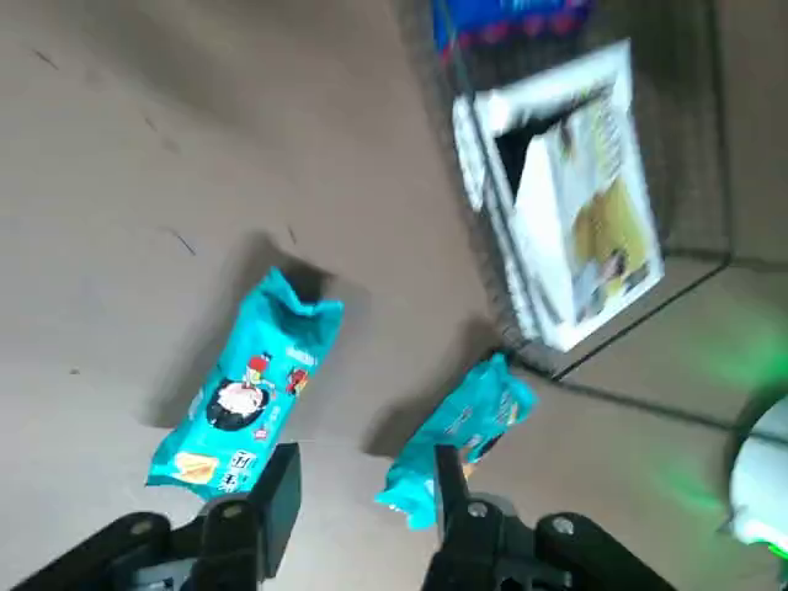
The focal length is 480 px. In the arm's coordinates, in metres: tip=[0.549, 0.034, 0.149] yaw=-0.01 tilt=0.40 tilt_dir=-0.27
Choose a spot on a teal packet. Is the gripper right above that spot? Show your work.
Teal packet: at (217, 452)
Where the gripper would land: (305, 363)
Offset right in the image ≈ -0.048 m
Offset up in the image ≈ -0.040 m
Image right, in the arm's axes = (cos(yaw), sin(yaw)) = (cos(-0.01), sin(-0.01)) = (1.000, -0.010)
Image up, in the arm's axes = (-sin(yaw), cos(yaw)) = (0.010, 1.000)
Move = offset right · image right + offset up · image up = -0.048 · (1.000, -0.010) + (-0.040) · (0.010, 1.000) = (-0.048, -0.040) m
Target = tip + move = (0.549, 0.034) + (-0.048, -0.040) = (0.501, -0.006) m
Distance to move = √((-0.048)² + (-0.040)²) = 0.062 m
Lined up (within 0.02 m)? 0.062 ≥ 0.02, so no
